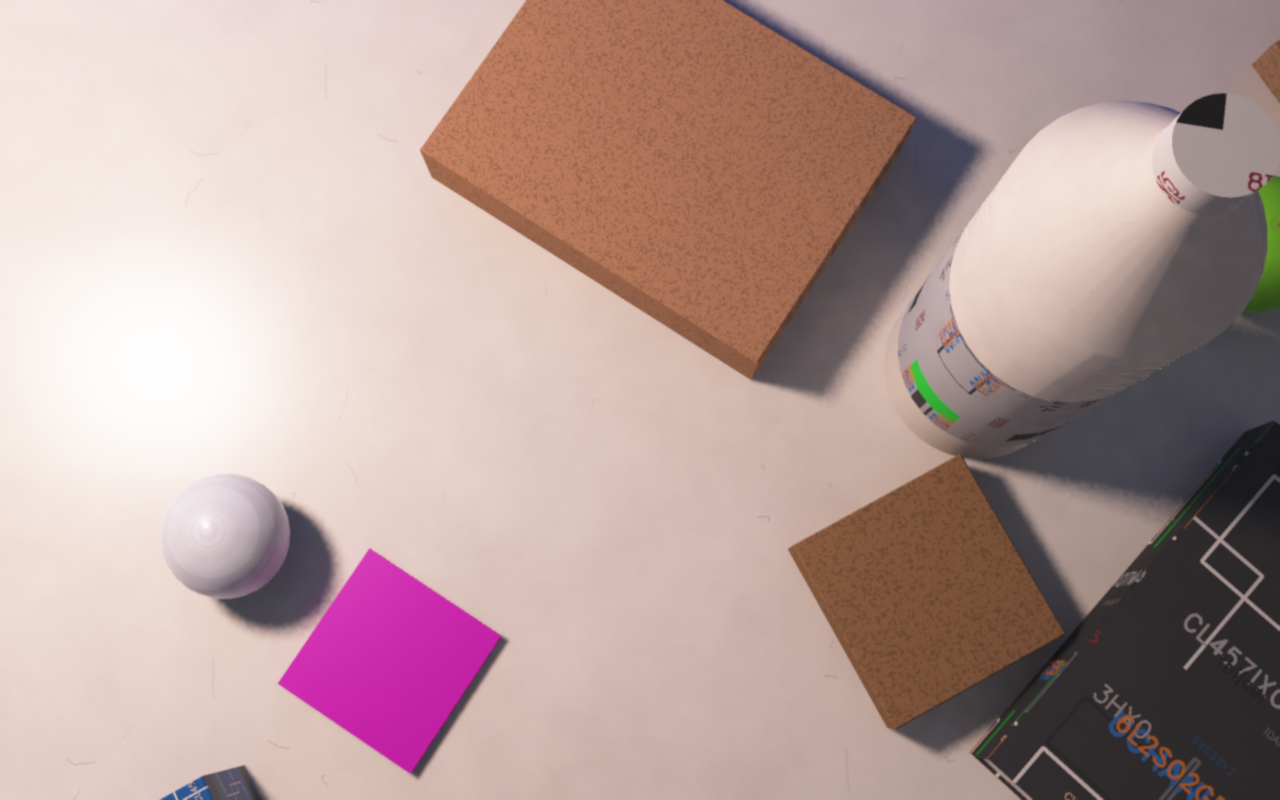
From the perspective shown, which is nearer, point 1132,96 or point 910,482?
point 910,482

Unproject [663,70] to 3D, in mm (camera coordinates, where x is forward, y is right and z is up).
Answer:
(692, 11, 155)

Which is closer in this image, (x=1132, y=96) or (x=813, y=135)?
(x=813, y=135)

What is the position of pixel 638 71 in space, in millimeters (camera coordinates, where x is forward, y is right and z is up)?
(692, -1, 155)

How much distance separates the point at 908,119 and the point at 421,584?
0.32m

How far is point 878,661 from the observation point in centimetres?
66.0

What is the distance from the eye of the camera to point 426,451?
2.304 ft

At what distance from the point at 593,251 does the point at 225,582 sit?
221 millimetres

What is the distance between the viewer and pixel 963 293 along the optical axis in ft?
1.75

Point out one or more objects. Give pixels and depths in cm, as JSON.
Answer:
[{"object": "bottle", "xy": [1086, 271], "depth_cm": 45.3}]

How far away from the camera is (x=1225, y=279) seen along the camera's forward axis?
1.478 ft

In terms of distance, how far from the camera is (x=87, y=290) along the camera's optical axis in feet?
2.35

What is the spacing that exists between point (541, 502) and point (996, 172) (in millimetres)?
277

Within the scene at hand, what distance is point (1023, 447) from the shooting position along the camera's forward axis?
70.2cm

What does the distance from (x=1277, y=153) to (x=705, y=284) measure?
308 millimetres

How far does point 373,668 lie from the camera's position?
67.9 centimetres

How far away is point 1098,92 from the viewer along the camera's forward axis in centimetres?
73.3
